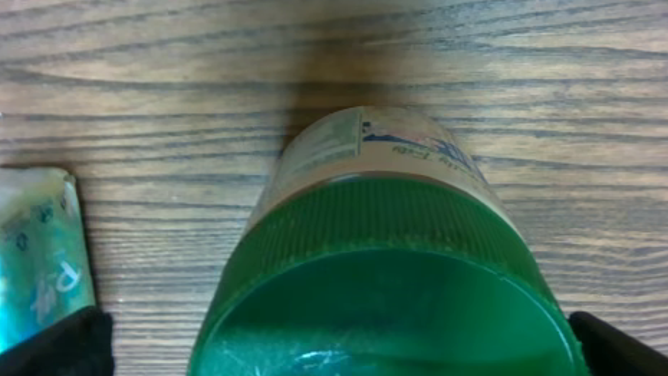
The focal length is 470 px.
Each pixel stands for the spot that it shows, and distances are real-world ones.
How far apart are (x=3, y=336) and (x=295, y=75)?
0.346 feet

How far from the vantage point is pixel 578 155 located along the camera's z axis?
14.5cm

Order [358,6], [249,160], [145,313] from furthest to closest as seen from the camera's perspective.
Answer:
[145,313] → [249,160] → [358,6]

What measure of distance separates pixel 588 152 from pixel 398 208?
0.102m

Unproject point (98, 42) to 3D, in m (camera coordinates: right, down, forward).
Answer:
(-0.071, -0.044, 0.139)

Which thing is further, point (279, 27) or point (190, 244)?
point (190, 244)

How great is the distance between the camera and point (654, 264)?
0.158m

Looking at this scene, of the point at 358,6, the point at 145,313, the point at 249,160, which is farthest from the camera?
the point at 145,313

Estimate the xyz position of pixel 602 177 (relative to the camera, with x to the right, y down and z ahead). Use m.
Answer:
(0.087, -0.003, 0.147)

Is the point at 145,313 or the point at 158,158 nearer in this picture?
the point at 158,158

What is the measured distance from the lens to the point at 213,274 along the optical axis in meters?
0.169

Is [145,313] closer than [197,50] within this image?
No

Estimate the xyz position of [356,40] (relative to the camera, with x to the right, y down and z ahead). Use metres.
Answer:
(0.007, -0.043, 0.135)

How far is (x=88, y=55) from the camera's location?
0.141 meters

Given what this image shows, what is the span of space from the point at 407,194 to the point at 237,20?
0.285 feet

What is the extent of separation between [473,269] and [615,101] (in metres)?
0.106

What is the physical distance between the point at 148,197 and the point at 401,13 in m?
0.101

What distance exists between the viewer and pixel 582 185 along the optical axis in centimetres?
14.9

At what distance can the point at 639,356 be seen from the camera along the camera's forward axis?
0.073 meters

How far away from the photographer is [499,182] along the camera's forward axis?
0.491 feet

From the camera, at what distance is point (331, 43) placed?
0.445 ft

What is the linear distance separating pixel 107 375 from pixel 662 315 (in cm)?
17.9

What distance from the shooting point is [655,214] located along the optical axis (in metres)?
0.151
